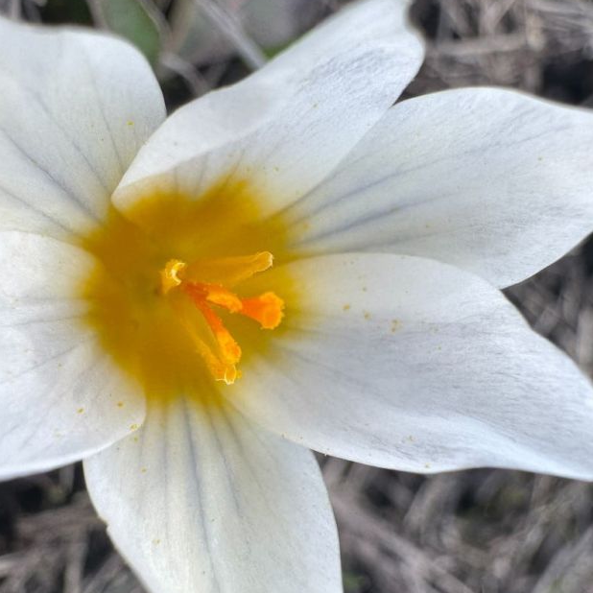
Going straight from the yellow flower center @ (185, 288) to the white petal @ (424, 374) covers 2 centimetres.
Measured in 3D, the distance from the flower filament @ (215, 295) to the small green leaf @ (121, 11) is 3 centimetres.
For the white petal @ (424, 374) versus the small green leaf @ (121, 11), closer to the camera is the white petal.
